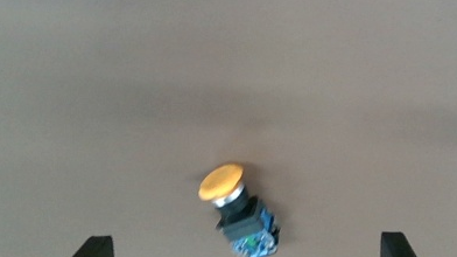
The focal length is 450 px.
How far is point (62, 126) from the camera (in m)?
0.386
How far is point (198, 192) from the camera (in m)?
0.391
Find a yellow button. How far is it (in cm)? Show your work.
Position in the image: (224, 179)
Edges: (204, 199), (239, 164)
Span in pixels = sqrt((239 - 204)**2 + (199 - 164)**2) = 49 px
True span ~ 3.8 cm
Depth = focal length * true span / span in pixels = 450 * 3.8 / 49 = 34.9 cm
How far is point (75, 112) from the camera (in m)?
0.381
